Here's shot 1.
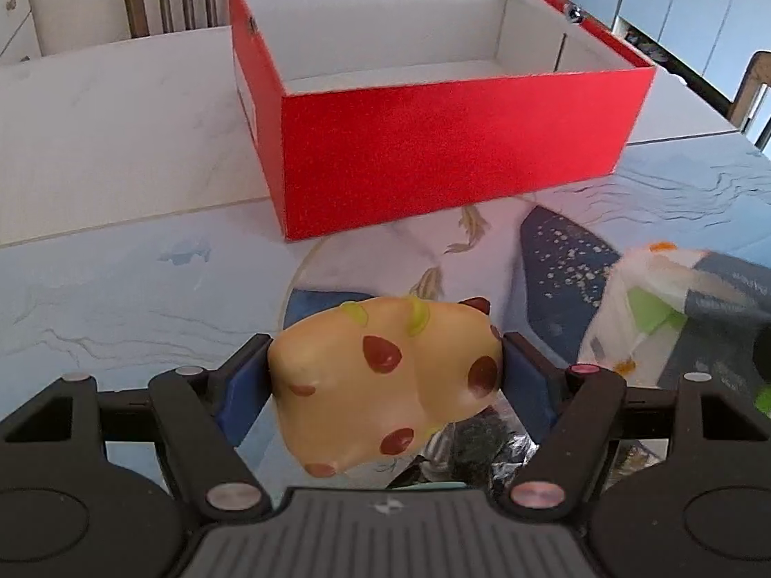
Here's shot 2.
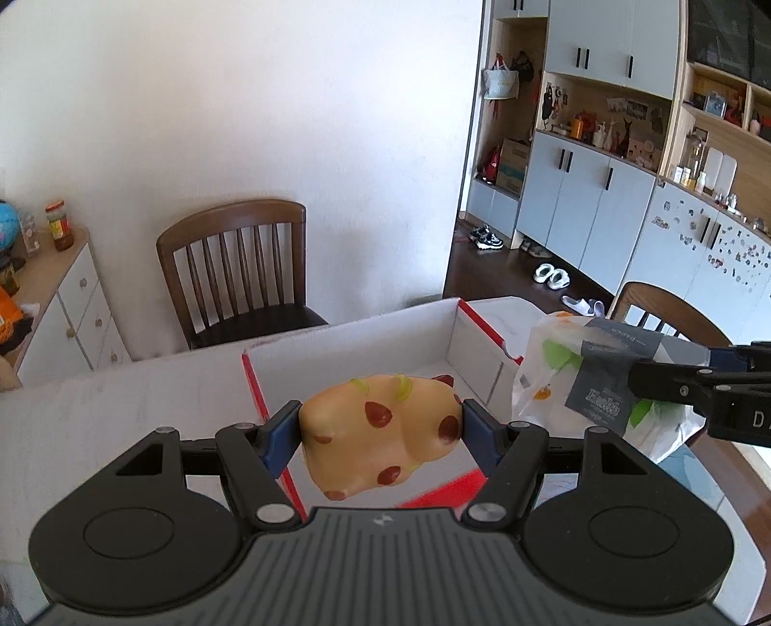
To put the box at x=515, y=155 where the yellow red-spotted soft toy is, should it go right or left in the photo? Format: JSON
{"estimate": "left"}
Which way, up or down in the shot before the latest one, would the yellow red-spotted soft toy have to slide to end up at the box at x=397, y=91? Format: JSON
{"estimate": "up"}
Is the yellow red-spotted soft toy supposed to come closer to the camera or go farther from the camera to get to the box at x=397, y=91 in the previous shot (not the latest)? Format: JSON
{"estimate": "farther"}
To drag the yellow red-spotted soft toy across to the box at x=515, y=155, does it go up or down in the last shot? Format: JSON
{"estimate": "up"}
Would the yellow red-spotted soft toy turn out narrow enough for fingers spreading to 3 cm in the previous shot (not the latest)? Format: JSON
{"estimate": false}
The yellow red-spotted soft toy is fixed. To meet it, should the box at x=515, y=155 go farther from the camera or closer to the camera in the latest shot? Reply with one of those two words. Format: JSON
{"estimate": "closer"}
